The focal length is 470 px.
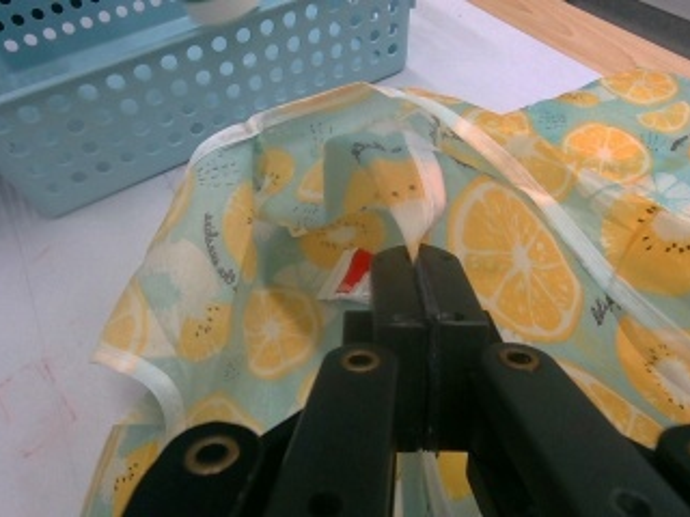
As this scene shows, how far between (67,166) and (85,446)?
0.156 metres

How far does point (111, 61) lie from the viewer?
24.4cm

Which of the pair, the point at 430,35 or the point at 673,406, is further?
the point at 430,35

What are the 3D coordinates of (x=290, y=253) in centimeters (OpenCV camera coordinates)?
(-2.5, -0.2, 21.5)

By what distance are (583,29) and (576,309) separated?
331 mm

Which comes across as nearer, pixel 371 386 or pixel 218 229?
pixel 371 386

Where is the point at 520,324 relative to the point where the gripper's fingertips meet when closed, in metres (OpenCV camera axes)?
(0.059, 0.021, 0.079)

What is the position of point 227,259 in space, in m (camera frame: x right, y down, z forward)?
(-0.047, 0.000, 0.192)

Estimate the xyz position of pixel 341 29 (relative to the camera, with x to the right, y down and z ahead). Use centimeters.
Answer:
(-0.2, -14.7, 29.9)

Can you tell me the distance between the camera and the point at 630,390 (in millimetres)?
188

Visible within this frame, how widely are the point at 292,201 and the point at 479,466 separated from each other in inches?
5.62

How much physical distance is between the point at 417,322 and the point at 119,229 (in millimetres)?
254

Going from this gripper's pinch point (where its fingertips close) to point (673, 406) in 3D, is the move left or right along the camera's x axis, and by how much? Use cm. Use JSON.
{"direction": "right", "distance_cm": 12.0}

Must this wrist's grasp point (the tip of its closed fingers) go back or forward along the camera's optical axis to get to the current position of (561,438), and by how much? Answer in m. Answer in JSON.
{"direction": "back", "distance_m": 0.058}

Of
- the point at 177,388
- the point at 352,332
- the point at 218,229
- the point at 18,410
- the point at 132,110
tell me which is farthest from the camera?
the point at 132,110

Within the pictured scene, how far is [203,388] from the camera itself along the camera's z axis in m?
0.186

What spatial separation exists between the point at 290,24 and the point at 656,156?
0.762 feet

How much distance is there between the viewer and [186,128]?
0.294 m

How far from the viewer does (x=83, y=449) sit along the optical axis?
208 mm

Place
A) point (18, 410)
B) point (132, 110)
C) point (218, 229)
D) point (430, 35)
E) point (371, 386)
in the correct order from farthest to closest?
point (430, 35) → point (132, 110) → point (18, 410) → point (218, 229) → point (371, 386)

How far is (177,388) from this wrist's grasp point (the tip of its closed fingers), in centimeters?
10.1

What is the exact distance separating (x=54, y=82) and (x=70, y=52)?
211mm

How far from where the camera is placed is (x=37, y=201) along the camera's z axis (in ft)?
0.919

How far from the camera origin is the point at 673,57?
1.205 feet

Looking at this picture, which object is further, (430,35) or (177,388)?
(430,35)

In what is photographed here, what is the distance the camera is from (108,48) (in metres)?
0.410

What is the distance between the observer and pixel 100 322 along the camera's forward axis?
0.247 metres
